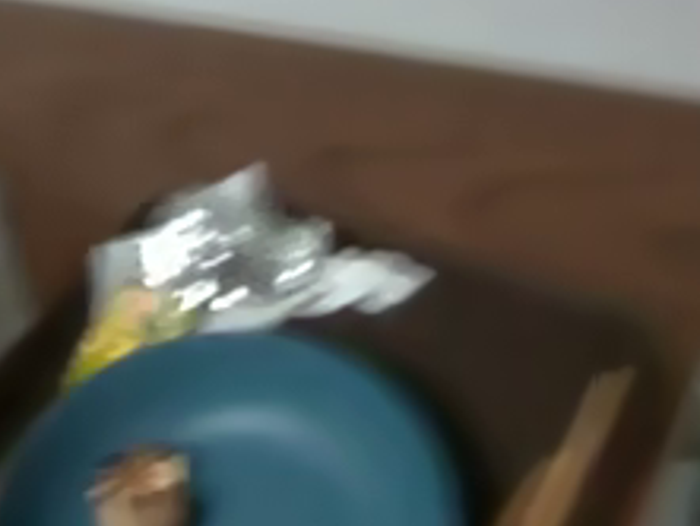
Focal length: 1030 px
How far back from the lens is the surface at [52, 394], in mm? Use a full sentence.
The surface at [52, 394] appears at a camera distance of 529 mm.
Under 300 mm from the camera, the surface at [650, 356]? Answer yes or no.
no
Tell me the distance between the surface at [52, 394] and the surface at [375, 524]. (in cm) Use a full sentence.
Between the surface at [52, 394] and the surface at [375, 524], the distance is 19.1 cm.
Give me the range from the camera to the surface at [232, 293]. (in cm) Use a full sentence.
In camera coordinates, the surface at [232, 293] has a depth of 52.8 cm.
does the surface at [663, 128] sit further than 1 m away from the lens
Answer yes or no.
no
